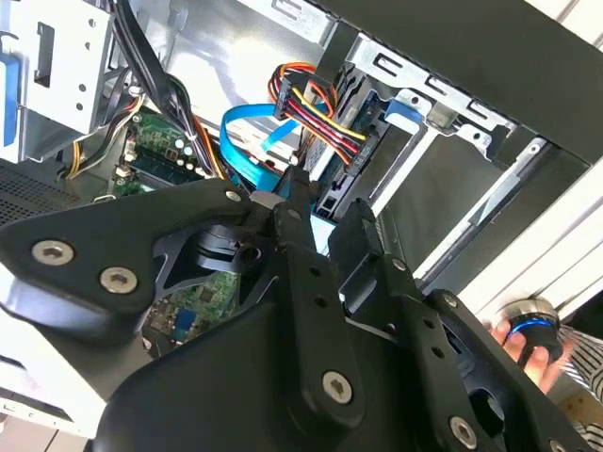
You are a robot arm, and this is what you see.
Query: If you measured straight from the surface at (174,297) to the surface at (464,238) with a ruler, what would you get?
Result: 36.2 cm
Query: Roughly how much farther back than the surface at (168,282) is the surface at (464,238)?
Result: 9.9 cm
Query: Does the surface at (552,177) lie farther from the camera than the surface at (429,213)?
Result: nope
Query: Compared with the surface at (174,297), is the surface at (49,192) farther from the camera?
Result: nope
Query: How far is the surface at (167,233) from me, looking through this camera?
Result: 8.7 cm
Query: dist the surface at (552,177) to the surface at (49,192)?
Result: 38.4 cm
